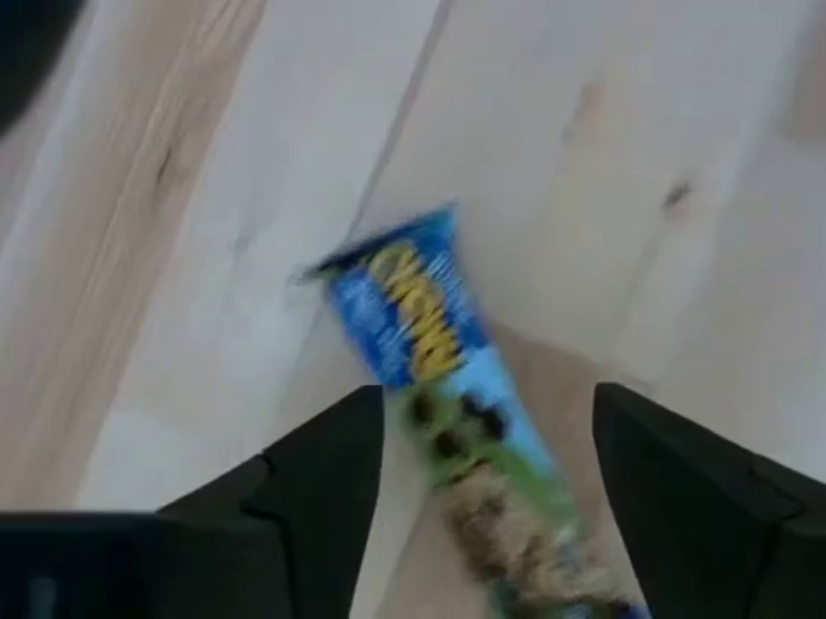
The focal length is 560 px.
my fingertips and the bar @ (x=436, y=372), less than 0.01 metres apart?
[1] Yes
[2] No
[2] No
